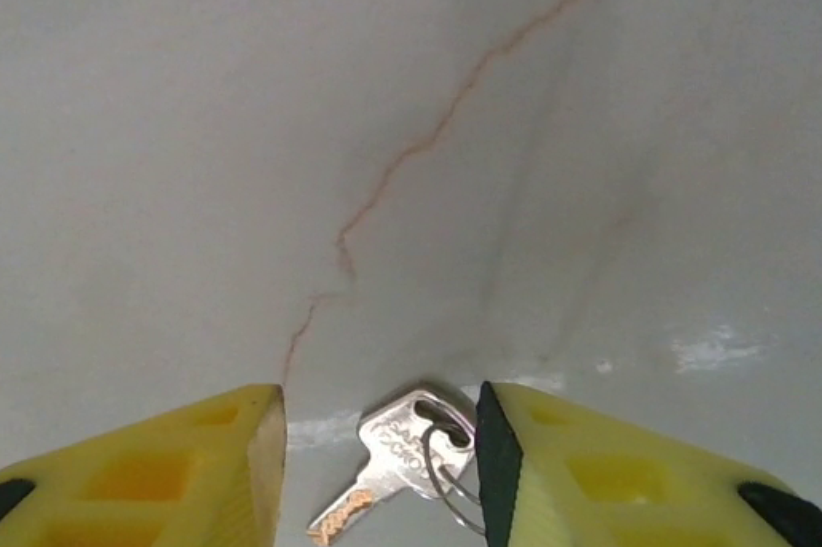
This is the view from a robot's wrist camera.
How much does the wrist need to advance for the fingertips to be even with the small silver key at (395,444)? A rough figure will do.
3 centimeters

